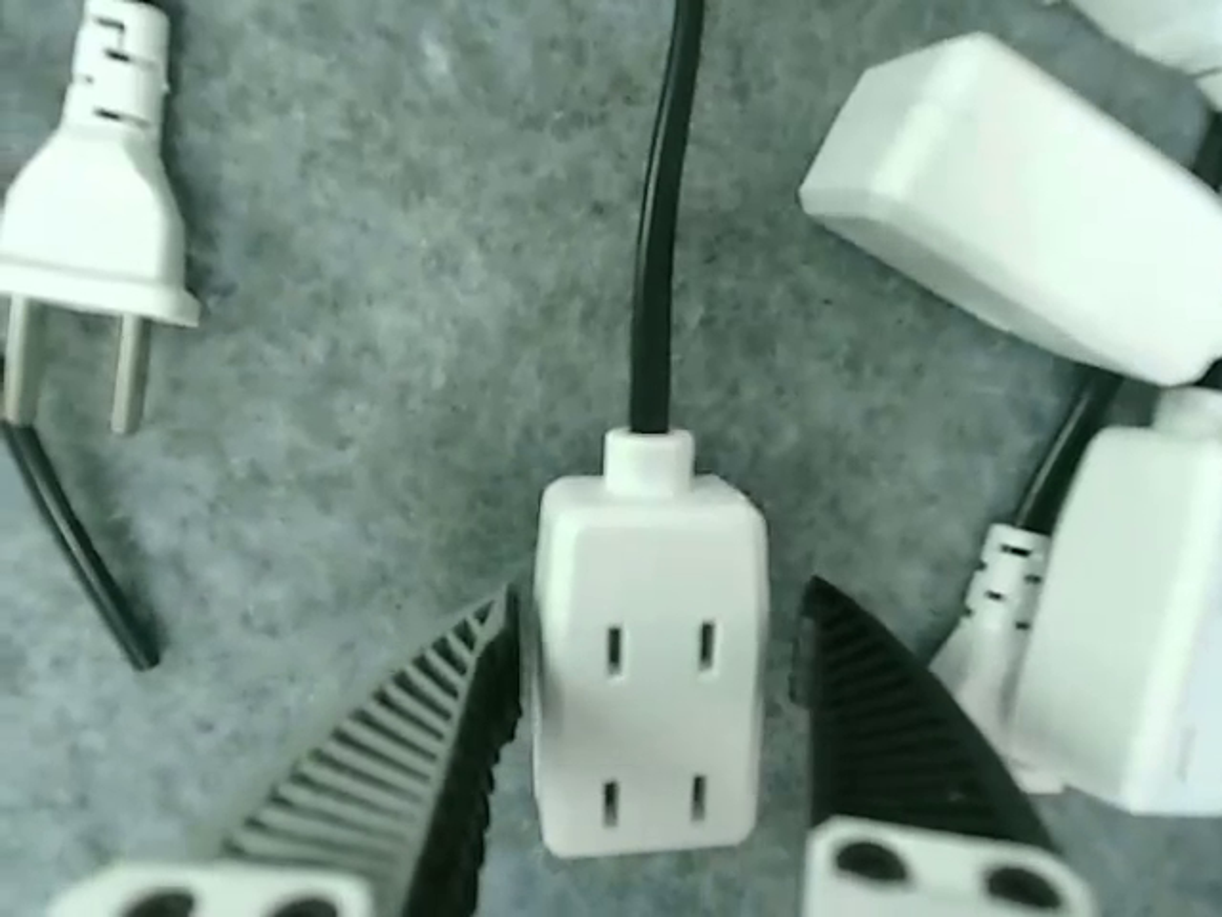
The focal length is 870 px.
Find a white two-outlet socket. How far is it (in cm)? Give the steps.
Position in the image: (650, 658)
Edge pixels: (646, 850), (653, 436)
Span in pixels = sqrt((653 - 646)^2 + (850 - 436)^2) = 414 px
Actual span: about 5.6 cm
Distance = focal length * actual span / span in pixels = 870 * 5.6 / 414 = 11.8 cm
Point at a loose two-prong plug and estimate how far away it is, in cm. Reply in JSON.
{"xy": [96, 209], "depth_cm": 10.2}
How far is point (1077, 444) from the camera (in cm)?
12.8
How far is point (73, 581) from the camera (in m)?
0.12
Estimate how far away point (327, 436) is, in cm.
12.0
